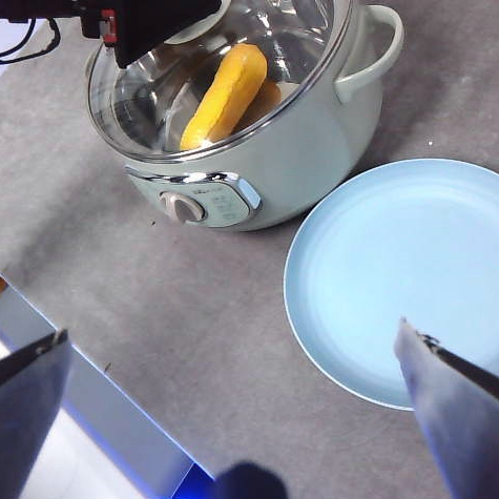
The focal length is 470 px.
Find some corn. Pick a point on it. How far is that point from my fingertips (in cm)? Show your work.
Where the fingertips would meet: at (239, 342), depth ≈ 13.4 cm
Corn: at (226, 89), depth ≈ 43.4 cm
Forward = object depth - fingertip depth = 43.4 - 13.4 = 30.0 cm
Right of the fingertips ≈ -1.2 cm
Down from the fingertips ≈ -17.3 cm
Total distance = sqrt(forward^2 + right^2 + down^2) = sqrt(30.0^2 + (-1.2)^2 + (-17.3)^2) = 34.7 cm
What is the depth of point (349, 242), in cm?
41.0
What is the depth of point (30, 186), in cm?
63.5
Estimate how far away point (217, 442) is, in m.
0.39
